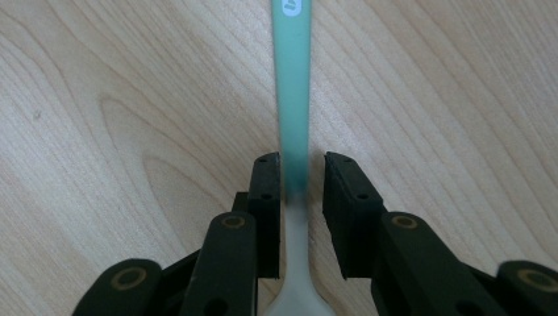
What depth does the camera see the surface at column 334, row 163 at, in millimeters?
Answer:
Approx. 89 millimeters
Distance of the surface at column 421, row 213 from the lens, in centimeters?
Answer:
Approx. 11.8 centimeters
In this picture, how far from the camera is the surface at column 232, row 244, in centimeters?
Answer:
Approx. 6.2 centimeters
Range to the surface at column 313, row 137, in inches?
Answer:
Approx. 4.5 inches
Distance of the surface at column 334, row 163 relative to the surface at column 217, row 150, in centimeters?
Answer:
Approx. 5.0 centimeters
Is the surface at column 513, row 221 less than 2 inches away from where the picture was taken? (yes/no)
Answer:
No
